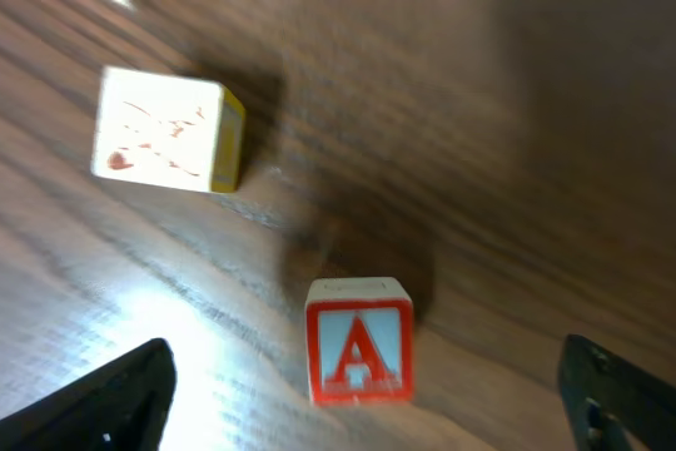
Q: For the block seen at [357, 307], give the up-or-down offset from the gripper's boresight in the wrist image.
A: 0.4 cm up.
Q: Please report the distance between the lens and the block seen at [357, 307].
A: 11.2 cm.
